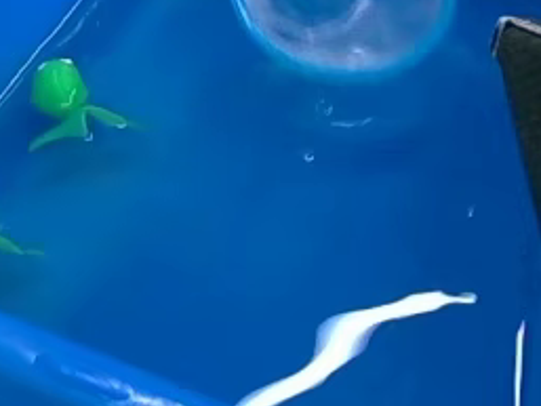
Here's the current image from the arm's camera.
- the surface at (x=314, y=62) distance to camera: 284 millimetres
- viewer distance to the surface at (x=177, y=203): 243 millimetres
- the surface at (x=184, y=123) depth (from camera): 265 millimetres
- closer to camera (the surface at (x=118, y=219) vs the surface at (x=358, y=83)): the surface at (x=118, y=219)
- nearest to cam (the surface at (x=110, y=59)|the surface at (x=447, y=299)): the surface at (x=447, y=299)
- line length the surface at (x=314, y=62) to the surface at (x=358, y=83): 17 millimetres
